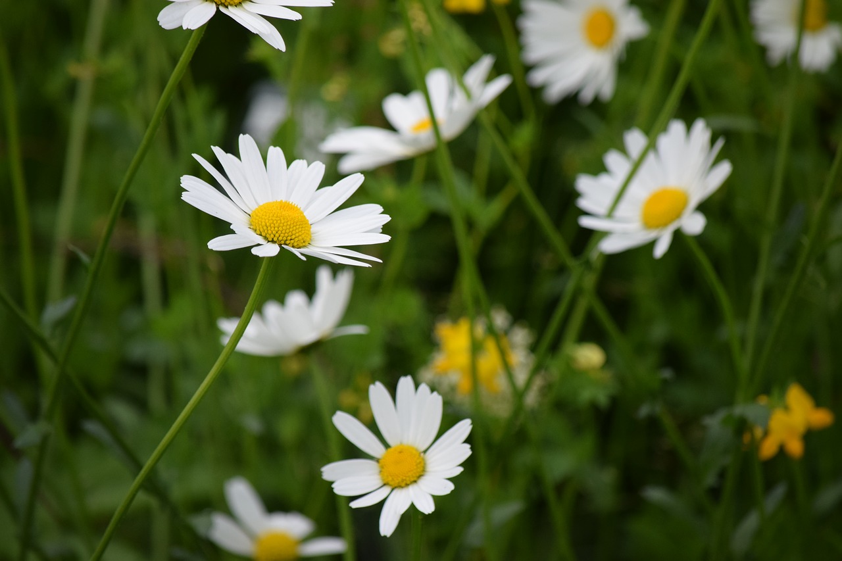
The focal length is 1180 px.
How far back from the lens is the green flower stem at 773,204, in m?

Approx. 0.334 m

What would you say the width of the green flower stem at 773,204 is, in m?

Approx. 0.003 m

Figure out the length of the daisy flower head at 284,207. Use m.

Approx. 0.047 m

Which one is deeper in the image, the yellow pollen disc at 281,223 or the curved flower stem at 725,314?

The curved flower stem

